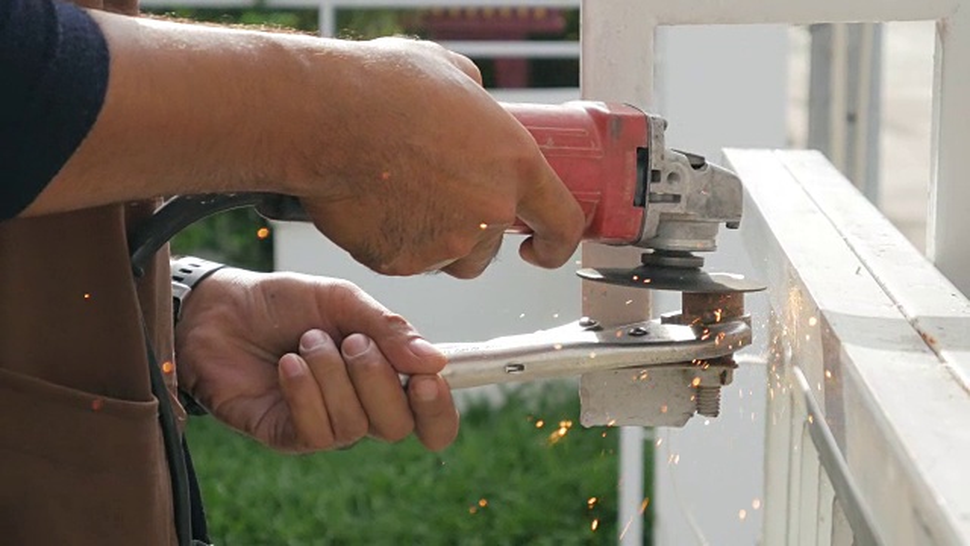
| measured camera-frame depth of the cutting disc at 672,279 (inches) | 51.3 |
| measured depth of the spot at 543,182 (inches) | 45.8 |
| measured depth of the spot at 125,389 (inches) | 45.1 |
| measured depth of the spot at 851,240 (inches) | 50.6 |
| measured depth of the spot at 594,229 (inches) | 49.1 |
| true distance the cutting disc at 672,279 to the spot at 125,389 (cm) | 32.1 |
